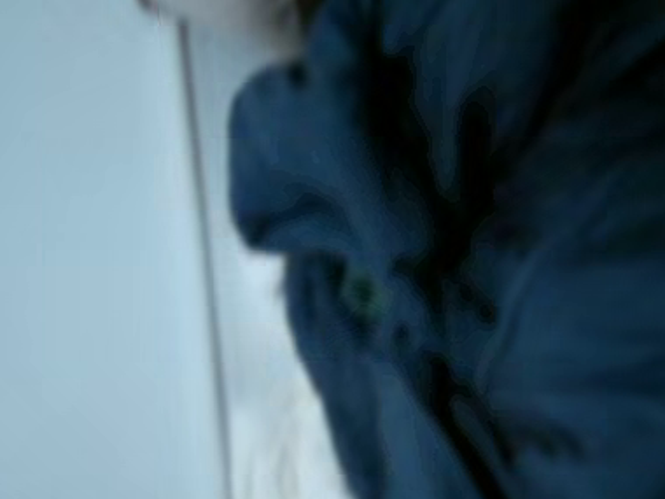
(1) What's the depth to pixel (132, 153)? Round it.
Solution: 117cm
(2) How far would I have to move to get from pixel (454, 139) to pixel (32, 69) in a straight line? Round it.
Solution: 95cm
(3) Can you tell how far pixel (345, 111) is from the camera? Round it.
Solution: 51cm
